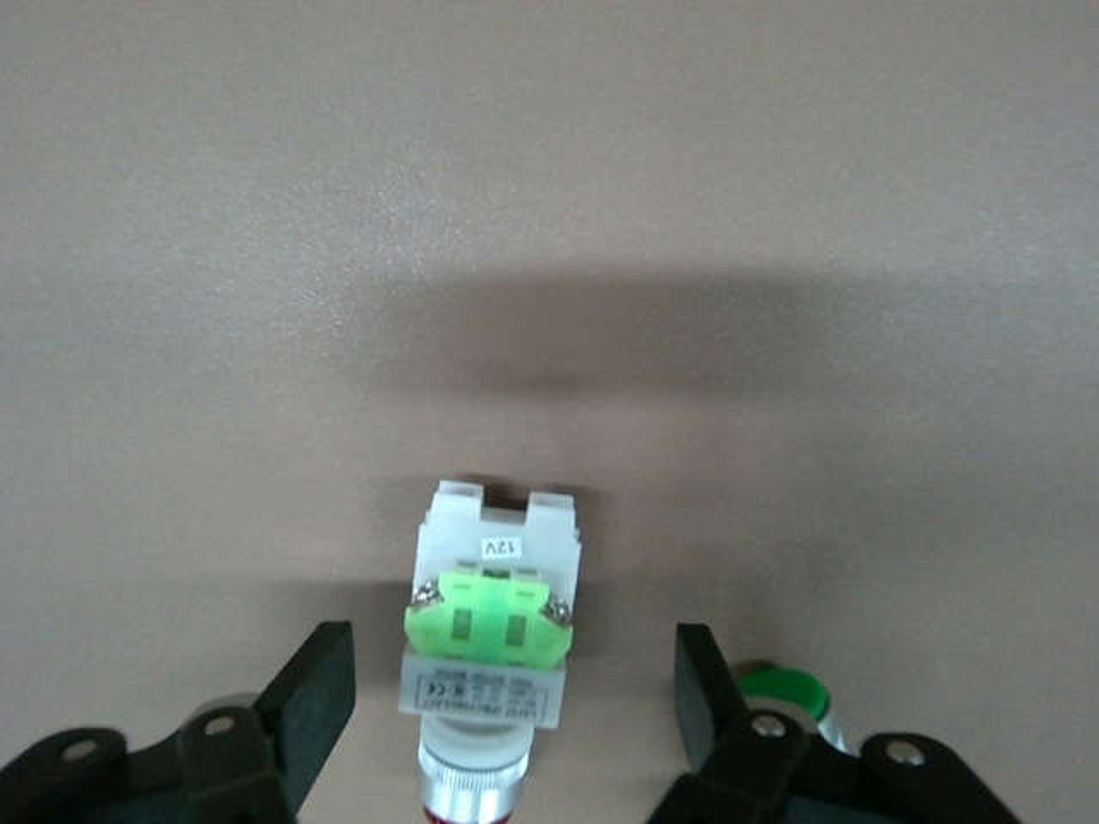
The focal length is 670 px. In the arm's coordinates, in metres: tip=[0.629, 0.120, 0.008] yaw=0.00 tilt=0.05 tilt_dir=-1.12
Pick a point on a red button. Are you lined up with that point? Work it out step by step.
Red button: at (488, 661)
Where the gripper would land: (513, 670)
Error right in the image ~ -0.004 m
Error up in the image ~ 0.011 m
Image right, in the arm's axes = (cos(yaw), sin(yaw)) = (cos(0.00), sin(0.00)) = (1.000, 0.000)
Image up, in the arm's axes = (-sin(yaw), cos(yaw)) = (0.000, 1.000)
Move = error right * image right + error up * image up = -0.004 * (1.000, 0.000) + 0.011 * (0.000, 1.000) = (-0.004, 0.011) m
New position = tip + move = (0.629, 0.120) + (-0.004, 0.011) = (0.625, 0.131) m
Distance to move = sqrt((-0.004)**2 + 0.011**2) = 0.012 m
Lined up (within 0.02 m)? 0.012 < 0.02, so yes
